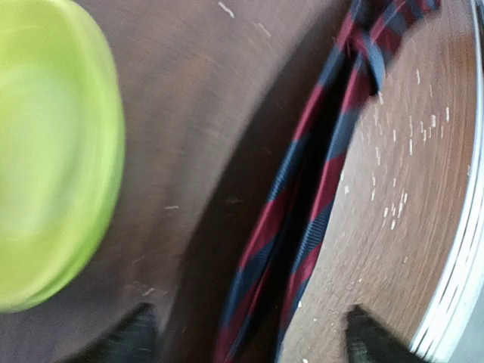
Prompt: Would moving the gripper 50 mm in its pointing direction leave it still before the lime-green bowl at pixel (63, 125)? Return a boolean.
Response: false

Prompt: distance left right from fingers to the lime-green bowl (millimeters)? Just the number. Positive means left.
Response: 87

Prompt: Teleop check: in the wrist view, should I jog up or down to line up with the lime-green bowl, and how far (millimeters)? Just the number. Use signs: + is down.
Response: -75

